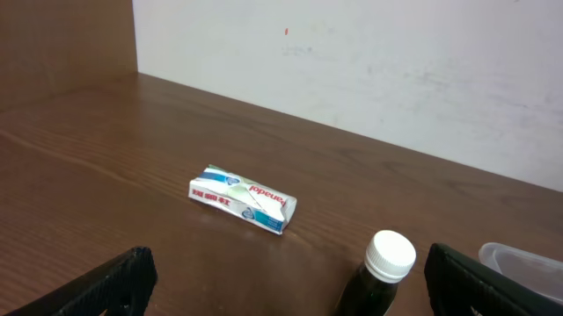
fingertips to the white cap at (390, 253) under 21cm? Reply YES or NO. -> YES
Is the bottle at (370, 290) left or right of the gripper, and by how much, in centimeters? Use signs: + is right. -> 6
